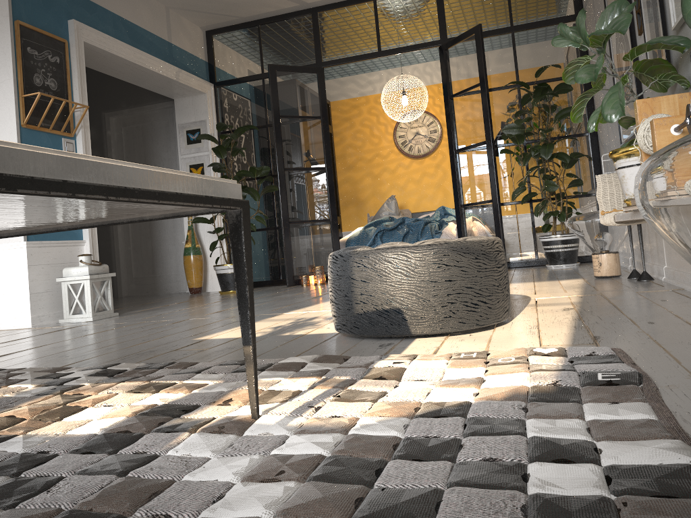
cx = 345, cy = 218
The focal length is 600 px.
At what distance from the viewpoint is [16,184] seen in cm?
67

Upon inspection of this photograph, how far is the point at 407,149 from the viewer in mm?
8855

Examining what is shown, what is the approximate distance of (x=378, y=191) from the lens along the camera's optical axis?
9016 mm

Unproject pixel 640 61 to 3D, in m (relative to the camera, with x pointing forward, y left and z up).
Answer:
(2.69, -1.33, 0.70)

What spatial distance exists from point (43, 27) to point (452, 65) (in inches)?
144

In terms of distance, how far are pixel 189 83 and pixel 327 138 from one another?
62.5 inches

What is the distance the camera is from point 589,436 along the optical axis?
3.14 ft

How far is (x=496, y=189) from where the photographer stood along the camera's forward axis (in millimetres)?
5493

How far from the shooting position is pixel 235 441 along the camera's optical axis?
1.10 m

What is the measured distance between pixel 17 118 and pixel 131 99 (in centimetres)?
325

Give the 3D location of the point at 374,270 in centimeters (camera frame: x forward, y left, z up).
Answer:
(217, -10, -19)

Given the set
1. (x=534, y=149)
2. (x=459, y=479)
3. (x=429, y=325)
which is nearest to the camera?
(x=459, y=479)

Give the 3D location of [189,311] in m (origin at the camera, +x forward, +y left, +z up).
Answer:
(4.23, 1.11, -0.66)

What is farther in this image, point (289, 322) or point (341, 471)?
point (289, 322)

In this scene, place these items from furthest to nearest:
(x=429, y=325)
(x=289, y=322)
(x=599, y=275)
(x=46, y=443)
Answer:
(x=599, y=275), (x=289, y=322), (x=429, y=325), (x=46, y=443)

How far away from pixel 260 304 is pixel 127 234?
3776 millimetres

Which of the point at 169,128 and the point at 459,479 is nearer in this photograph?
the point at 459,479

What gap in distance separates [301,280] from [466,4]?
3263 mm

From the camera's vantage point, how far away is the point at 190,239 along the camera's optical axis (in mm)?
6450

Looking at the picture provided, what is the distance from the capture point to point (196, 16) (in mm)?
6481

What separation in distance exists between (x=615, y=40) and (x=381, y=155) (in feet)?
16.9

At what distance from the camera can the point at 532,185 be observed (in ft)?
17.5

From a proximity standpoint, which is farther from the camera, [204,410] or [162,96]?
[162,96]
